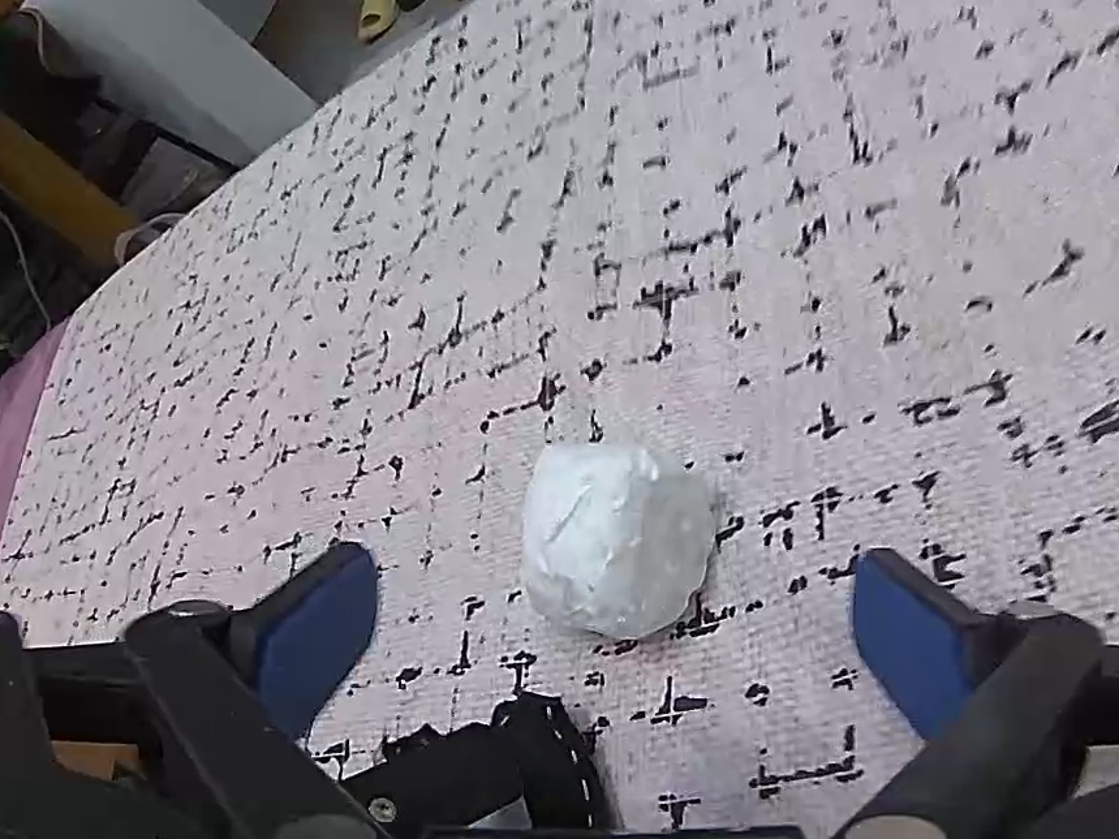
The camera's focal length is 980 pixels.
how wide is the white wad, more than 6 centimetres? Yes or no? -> No
